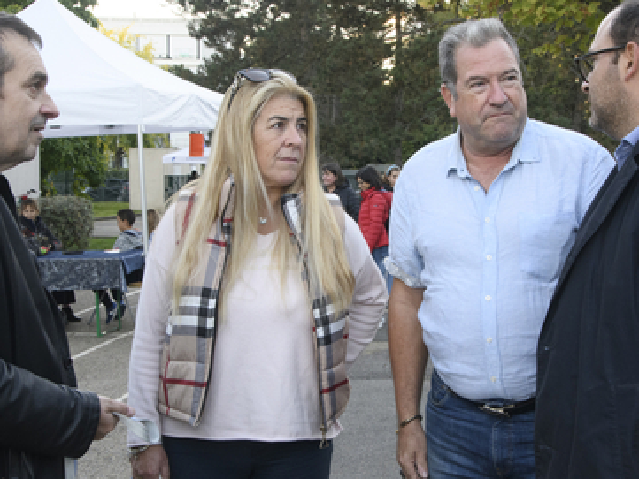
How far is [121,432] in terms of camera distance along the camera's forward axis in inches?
223

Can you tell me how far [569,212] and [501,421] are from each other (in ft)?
2.02

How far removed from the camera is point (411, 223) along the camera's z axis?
2.52 metres

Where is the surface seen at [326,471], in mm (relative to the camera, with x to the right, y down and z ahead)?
(22, 702, 2465)

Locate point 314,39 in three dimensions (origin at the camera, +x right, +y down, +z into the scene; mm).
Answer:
(-169, -6964, 28954)

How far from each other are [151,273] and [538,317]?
1115mm

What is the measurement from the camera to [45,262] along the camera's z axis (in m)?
9.19

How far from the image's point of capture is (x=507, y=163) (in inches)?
95.0

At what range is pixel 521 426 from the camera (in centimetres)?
224

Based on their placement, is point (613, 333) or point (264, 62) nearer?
point (613, 333)

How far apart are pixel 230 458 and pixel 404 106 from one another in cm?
2777

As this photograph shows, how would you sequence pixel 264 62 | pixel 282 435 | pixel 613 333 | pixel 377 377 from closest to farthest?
1. pixel 613 333
2. pixel 282 435
3. pixel 377 377
4. pixel 264 62

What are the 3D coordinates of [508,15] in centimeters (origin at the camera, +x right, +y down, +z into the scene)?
(189, -224, 818)

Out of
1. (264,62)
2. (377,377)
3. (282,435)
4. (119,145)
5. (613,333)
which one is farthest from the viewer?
(119,145)

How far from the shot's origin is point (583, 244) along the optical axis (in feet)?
5.94

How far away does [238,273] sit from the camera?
2.37 m

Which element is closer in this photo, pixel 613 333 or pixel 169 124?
pixel 613 333

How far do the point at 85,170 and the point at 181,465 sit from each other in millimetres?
28552

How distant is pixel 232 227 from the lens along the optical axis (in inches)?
94.9

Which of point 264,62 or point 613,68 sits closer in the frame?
point 613,68

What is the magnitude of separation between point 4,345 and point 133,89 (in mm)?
7324

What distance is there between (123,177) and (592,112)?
52.4 meters

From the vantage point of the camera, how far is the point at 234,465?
2341 millimetres
